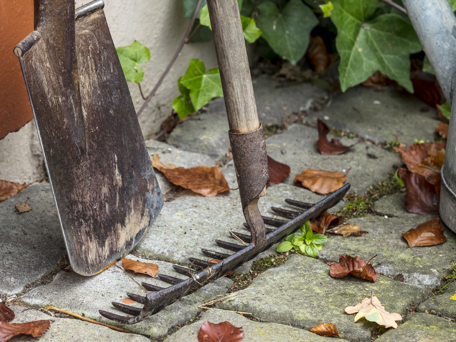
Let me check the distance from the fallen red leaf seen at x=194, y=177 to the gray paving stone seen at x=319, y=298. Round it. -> Around 24 cm
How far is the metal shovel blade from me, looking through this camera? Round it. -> Around 99 cm
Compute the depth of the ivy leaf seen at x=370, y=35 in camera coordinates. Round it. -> Around 126 cm
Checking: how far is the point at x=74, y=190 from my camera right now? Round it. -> Around 96 cm
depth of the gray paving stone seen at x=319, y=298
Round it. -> Around 94 cm
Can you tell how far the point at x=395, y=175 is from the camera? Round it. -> Around 117 cm
